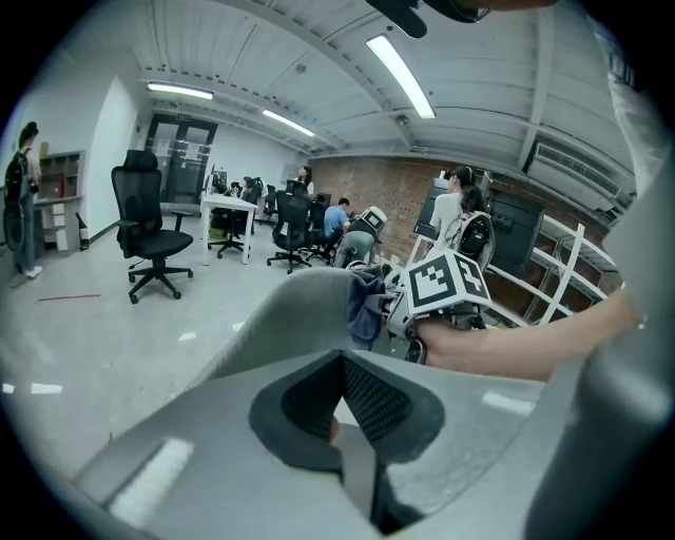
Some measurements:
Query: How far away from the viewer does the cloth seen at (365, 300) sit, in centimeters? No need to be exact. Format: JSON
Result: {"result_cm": 30}
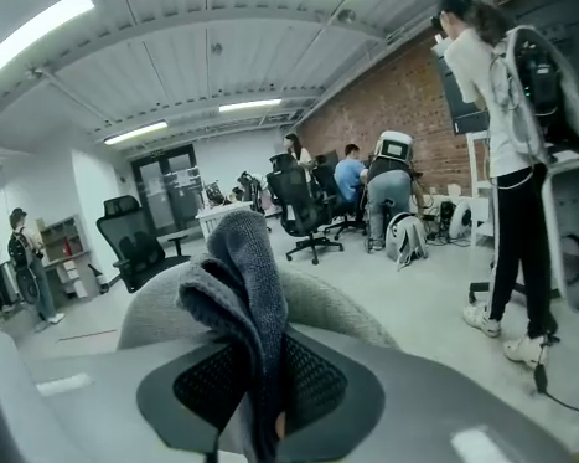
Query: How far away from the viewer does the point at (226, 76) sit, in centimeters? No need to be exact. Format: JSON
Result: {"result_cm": 246}
